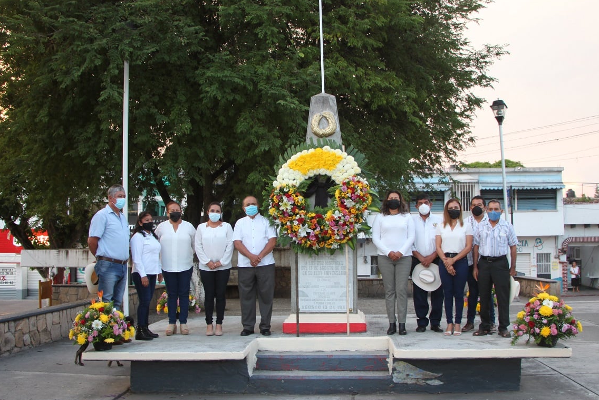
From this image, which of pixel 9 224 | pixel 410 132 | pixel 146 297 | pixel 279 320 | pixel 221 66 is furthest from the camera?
pixel 9 224

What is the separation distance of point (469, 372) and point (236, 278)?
15.6m

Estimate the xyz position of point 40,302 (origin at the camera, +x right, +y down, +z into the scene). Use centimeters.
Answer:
(-690, 273, 1627)

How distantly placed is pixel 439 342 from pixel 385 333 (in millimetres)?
908

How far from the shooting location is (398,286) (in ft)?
24.3

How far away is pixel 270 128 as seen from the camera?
12907 mm

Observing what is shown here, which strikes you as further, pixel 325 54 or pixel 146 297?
pixel 325 54

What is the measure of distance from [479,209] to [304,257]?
7.39 feet

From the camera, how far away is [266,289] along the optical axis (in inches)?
292

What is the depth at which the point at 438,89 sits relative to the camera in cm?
1568

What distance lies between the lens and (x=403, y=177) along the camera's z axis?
15015 millimetres

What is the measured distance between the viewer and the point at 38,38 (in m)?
12.4

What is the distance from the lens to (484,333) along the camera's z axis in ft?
23.8

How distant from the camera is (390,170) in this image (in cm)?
1383

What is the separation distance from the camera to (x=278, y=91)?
11.9m

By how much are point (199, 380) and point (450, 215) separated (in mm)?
3582

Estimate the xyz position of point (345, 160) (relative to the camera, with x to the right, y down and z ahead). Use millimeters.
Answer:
(585, -503, 7843)

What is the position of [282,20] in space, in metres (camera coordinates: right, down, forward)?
(-0.35, -3.75, 12.88)

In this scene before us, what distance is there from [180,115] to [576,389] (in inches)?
354

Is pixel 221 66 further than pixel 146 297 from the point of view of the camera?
Yes

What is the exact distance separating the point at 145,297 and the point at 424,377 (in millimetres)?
3548

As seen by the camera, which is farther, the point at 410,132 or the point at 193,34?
the point at 410,132

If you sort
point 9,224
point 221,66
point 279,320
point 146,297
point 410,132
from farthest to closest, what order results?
point 9,224 → point 410,132 → point 221,66 → point 279,320 → point 146,297
